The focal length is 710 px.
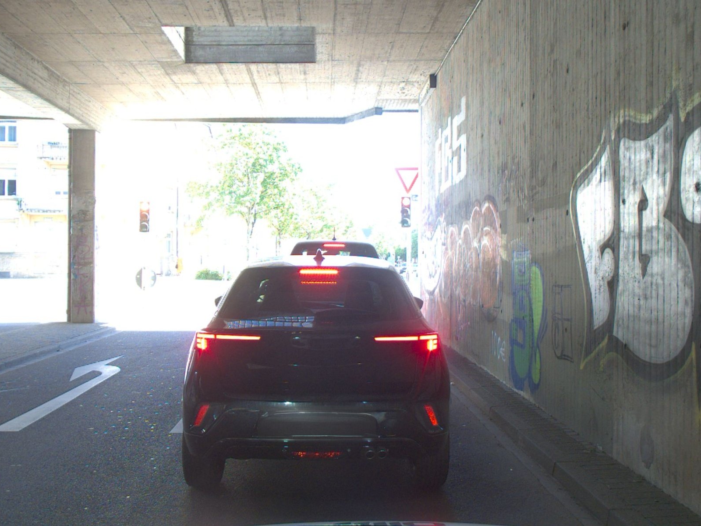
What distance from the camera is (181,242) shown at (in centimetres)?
6098

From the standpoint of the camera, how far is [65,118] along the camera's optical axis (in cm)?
1398

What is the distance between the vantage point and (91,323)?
50.0 feet

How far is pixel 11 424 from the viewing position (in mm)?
6436

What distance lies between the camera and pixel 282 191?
56.2m

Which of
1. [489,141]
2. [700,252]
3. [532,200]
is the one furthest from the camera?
[489,141]

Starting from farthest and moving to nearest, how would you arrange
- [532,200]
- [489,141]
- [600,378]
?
[489,141]
[532,200]
[600,378]

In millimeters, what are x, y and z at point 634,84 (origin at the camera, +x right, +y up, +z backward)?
(2030, 1215, -5039)

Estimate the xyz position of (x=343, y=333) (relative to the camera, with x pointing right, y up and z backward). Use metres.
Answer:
(-0.04, -0.41, -4.36)

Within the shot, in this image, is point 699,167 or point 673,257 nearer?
point 699,167

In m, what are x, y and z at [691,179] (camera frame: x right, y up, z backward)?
(2.06, 0.48, -4.27)

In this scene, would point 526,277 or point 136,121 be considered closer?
point 526,277

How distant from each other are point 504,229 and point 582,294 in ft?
8.45

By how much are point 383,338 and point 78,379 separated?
19.1 ft

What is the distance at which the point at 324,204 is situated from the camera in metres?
77.4

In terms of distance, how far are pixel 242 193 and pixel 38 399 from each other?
1860 inches

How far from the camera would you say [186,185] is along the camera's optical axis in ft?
182

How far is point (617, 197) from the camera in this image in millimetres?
5308

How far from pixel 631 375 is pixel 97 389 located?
5.87 m

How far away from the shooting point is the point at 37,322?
16267mm

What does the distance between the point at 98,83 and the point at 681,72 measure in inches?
468

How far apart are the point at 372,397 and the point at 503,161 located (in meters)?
5.17
